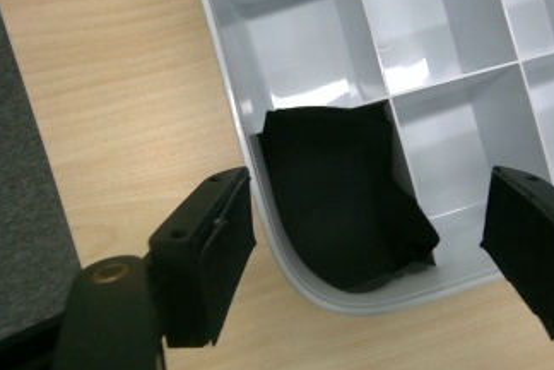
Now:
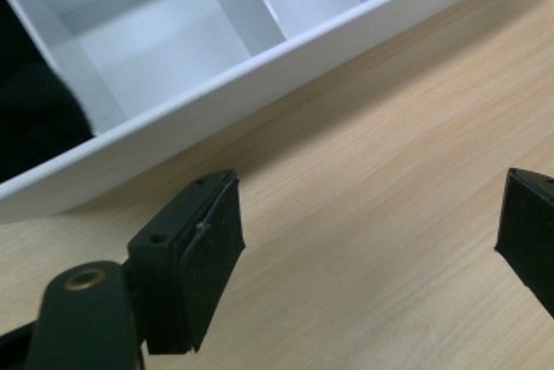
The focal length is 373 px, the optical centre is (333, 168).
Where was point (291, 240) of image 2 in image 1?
[478, 312]
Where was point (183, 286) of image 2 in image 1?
on the gripper
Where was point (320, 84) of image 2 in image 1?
hidden
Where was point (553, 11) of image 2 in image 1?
out of view
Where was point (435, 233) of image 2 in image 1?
out of view
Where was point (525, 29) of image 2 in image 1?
out of view
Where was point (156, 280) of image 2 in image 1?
on the gripper
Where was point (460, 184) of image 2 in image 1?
out of view
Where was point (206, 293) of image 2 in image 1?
on the gripper
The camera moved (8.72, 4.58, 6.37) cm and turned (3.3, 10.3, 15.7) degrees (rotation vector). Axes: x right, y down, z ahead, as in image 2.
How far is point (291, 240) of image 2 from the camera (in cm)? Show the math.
Match in image 1: (478, 312)
Lens distortion: small
Without the rotation = (478, 312) rotated by (-3.3, -10.3, -15.7) degrees = (442, 293)
Disparity in x = 442 - 291 = 151 px
Pixels from centre = 442 - 333 = 109 px
Depth = (focal length * move right - pixels from centre * move ahead) / disparity = (373 * 8.72 - 109 * 6.37) / 151 = (3252.56 - 694.33) / 151 = 2558.23 / 151 = 16.9 cm
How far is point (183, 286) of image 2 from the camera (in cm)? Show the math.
Match in image 1: it moves with the camera, so can't triangulate
Estimated depth: about 6.6 cm
